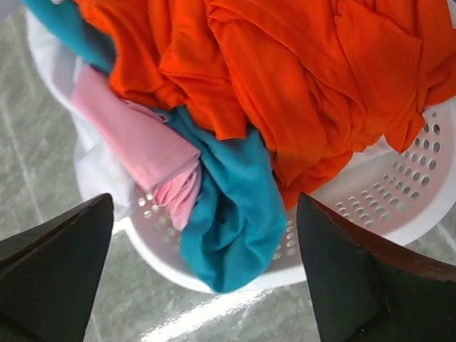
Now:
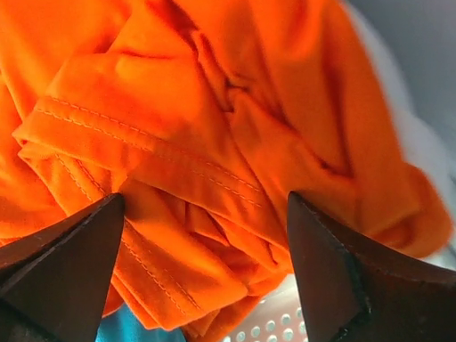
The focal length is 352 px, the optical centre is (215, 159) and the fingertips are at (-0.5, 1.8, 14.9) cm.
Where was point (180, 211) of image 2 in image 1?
[300, 69]
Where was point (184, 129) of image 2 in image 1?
[308, 23]
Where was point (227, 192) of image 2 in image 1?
[328, 67]
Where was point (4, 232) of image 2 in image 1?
[185, 67]
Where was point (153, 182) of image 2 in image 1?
[287, 46]
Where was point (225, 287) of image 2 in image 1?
[316, 132]
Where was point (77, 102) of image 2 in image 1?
out of view
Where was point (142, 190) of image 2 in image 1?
[280, 48]
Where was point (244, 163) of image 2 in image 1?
[341, 50]
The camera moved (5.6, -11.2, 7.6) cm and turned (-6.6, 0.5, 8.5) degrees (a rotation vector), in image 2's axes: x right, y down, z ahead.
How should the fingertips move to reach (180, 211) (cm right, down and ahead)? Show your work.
Match in image 1: (300, 69)
Lens distortion: small
Corrected for the turn = (300, 69) rotated by (6.6, -0.5, -8.5) degrees = (282, 13)
Shift in y = 13 - 211 = -198 px
Pixels from centre = 13 - 159 = -146 px
Depth = (focal length * move down - pixels from centre * move ahead) / shift = (352 * (-11.2) - (-146) * 7.6) / (-198) = (-3942.4 - (-1109.6)) / (-198) = -2832.8 / (-198) = 14.3 cm
Right of the camera = (x - centre x) * depth / focal length = (180 - 215) * 14.3 / 352 = -1.4 cm
Down from the camera = (y - centre y) * depth / focal length = (211 - 159) * 14.3 / 352 = 2.1 cm
From the fingertips = (right, down, depth) - fingertips = (-1.4, 2.1, 14.3) - (-0.5, 1.8, 14.9) = (-0.9, 0.3, -0.6) cm
Would the fingertips close on that exact spot? yes
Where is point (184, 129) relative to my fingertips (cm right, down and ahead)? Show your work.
Match in image 1: (308, 23)
Lens distortion: small
Corrected for the turn = (308, 23) rotated by (6.6, -0.5, -8.5) degrees = (284, -39)
Shift in y = -39 - 129 = -168 px
Pixels from centre = -39 - 159 = -198 px
Depth = (focal length * move down - pixels from centre * move ahead) / shift = (352 * (-11.2) - (-198) * 7.6) / (-168) = (-3942.4 - (-1504.8)) / (-168) = -2437.6 / (-168) = 14.5 cm
Right of the camera = (x - centre x) * depth / focal length = (184 - 215) * 14.5 / 352 = -1.3 cm
Down from the camera = (y - centre y) * depth / focal length = (129 - 159) * 14.5 / 352 = -1.2 cm
From the fingertips = (right, down, depth) - fingertips = (-1.3, -1.2, 14.5) - (-0.5, 1.8, 14.9) = (-0.8, -3.0, -0.4) cm
Would the fingertips close on that exact spot? no
